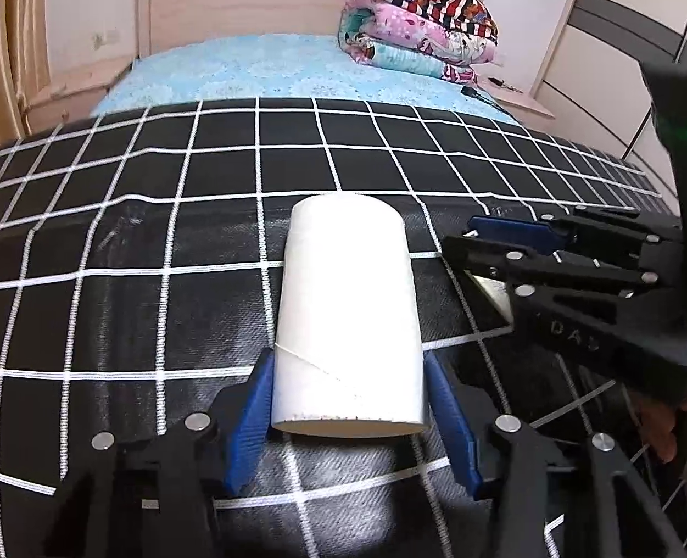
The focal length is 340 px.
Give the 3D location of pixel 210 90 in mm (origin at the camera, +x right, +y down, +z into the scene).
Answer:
(-414, -575, 860)

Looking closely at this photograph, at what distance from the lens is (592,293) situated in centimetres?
9.2

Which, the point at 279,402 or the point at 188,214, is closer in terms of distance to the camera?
the point at 279,402

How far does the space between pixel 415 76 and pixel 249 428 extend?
57.95 inches

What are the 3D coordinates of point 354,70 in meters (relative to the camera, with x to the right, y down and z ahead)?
(0.037, -0.797, 1.115)

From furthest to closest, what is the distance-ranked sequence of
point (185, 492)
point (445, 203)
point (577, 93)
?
point (577, 93) > point (445, 203) > point (185, 492)

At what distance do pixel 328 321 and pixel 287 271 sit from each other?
34 mm

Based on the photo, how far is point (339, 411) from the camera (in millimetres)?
94

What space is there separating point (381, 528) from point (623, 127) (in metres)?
2.10

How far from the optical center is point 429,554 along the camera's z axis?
91 mm

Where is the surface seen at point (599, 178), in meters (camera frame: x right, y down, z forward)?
(0.308, -0.121, 0.307)

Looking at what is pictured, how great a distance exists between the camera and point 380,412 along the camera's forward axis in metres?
0.09

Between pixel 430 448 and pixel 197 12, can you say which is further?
pixel 197 12

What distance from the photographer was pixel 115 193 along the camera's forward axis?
0.543 feet

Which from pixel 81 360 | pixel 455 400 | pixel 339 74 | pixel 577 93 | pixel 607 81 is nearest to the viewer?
pixel 455 400

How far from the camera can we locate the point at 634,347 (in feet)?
0.23

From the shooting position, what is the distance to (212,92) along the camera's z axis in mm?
849

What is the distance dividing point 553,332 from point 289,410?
3.44 inches

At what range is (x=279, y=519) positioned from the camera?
9.4 centimetres

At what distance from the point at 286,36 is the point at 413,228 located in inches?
65.30

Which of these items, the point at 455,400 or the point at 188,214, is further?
the point at 188,214

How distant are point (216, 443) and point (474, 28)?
1661mm

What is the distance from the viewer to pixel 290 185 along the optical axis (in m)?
0.19
